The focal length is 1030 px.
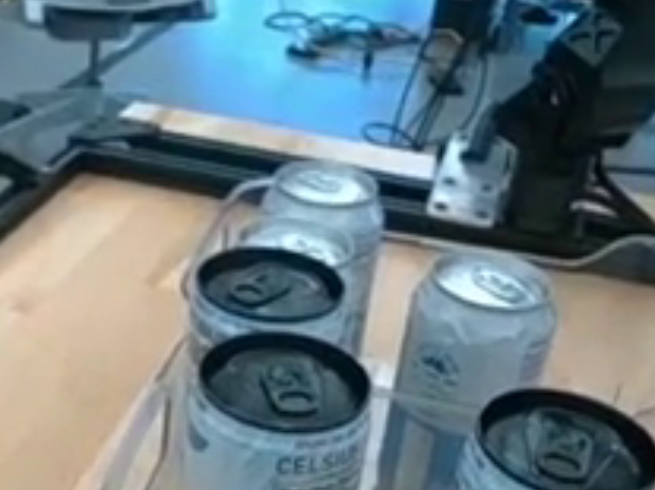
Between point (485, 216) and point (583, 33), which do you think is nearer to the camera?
point (583, 33)

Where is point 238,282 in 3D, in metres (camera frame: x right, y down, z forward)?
(-0.033, 0.014, 0.373)

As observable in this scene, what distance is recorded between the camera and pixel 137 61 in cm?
377.5

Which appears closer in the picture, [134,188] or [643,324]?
[643,324]

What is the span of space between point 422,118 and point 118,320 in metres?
2.980

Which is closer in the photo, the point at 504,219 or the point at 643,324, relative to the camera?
the point at 643,324

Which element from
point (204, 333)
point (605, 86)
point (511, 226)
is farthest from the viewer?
point (511, 226)

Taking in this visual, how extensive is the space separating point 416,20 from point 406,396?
13.334 feet

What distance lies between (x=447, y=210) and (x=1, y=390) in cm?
39.6

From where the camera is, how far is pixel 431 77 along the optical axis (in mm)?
3857

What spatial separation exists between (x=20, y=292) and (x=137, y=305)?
3.08 inches

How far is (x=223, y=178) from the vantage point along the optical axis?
2.751ft

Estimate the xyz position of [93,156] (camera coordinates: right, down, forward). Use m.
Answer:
(-0.194, -0.073, 0.847)

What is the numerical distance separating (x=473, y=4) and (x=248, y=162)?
335.9 cm

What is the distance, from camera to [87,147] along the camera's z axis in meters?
0.855

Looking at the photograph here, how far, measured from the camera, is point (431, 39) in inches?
163.50

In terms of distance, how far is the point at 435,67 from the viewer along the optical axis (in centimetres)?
394.4

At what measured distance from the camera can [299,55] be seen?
401.7 centimetres

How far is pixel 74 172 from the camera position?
2.739ft

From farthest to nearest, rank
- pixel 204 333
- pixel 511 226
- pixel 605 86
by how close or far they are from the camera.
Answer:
pixel 511 226
pixel 605 86
pixel 204 333

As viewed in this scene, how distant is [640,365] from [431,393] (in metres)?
0.263

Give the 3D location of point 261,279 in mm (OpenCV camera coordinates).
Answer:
(-25, 13, 377)

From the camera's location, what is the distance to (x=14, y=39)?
13.757ft
